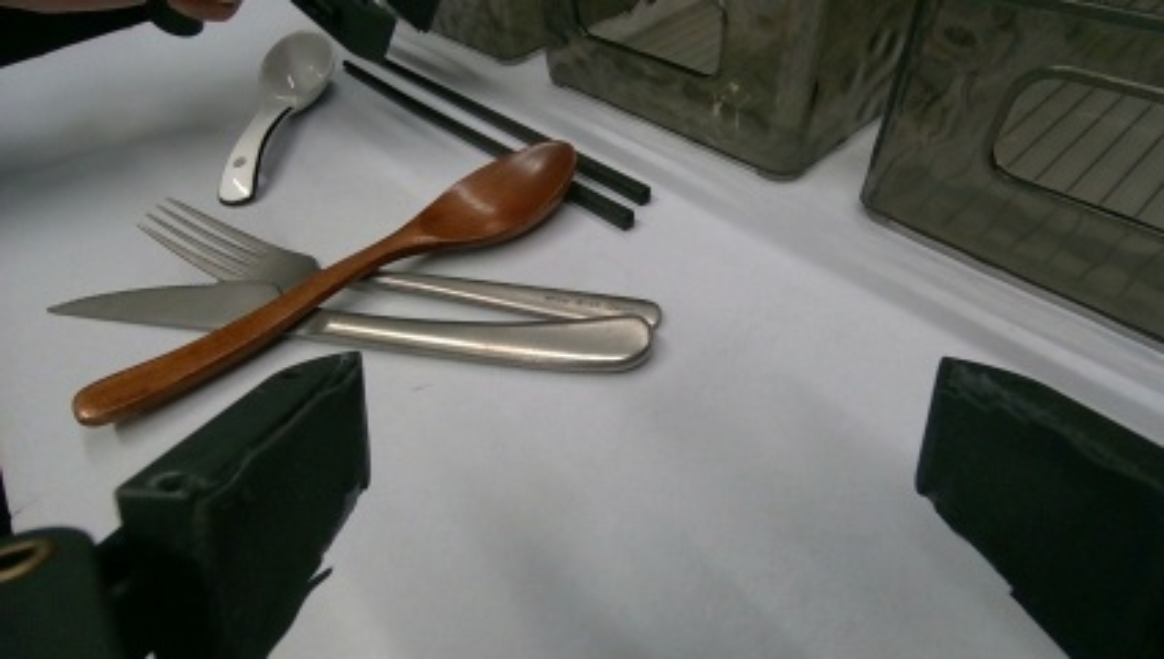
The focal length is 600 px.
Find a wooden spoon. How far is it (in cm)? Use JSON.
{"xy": [506, 196], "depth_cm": 21.6}
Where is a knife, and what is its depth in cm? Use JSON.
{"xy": [591, 344], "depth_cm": 17.9}
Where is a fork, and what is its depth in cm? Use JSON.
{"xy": [237, 256], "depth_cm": 23.2}
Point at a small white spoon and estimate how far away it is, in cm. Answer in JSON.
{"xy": [300, 59], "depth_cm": 32.7}
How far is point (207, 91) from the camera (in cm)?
35.5
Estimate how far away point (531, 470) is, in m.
0.159
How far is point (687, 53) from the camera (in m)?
0.310
